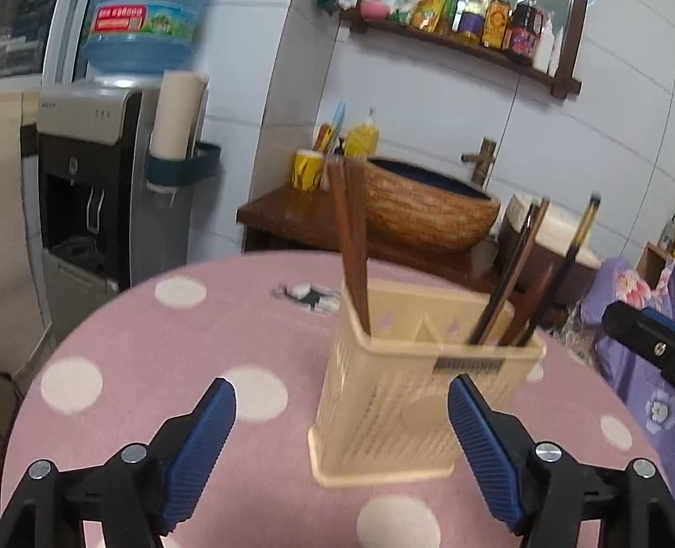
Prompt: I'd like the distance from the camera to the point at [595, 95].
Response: It's about 83.8 cm away.

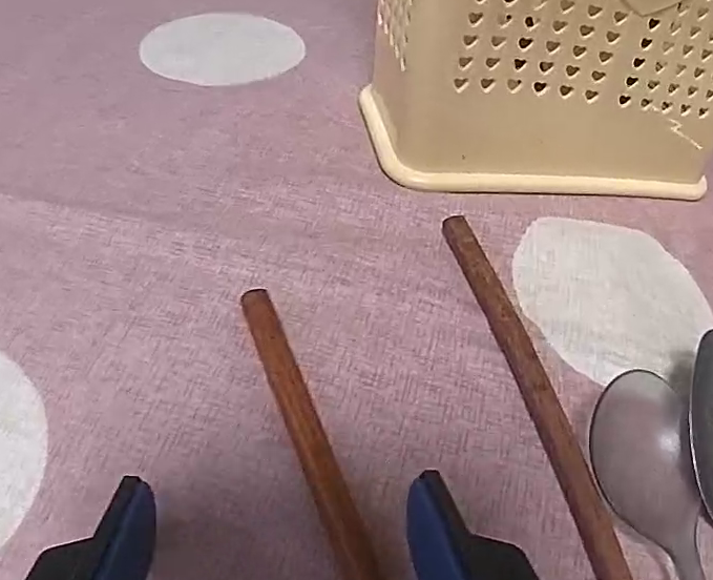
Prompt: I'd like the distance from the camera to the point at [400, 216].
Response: It's about 19.1 cm away.

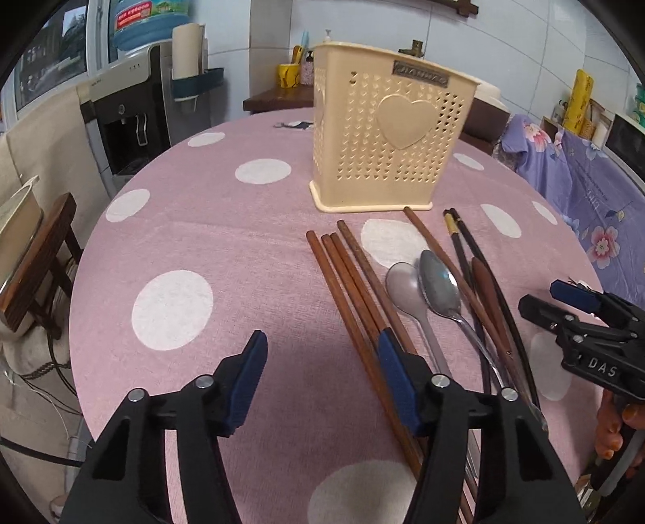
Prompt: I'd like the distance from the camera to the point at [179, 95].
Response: It's about 45.5 cm away.

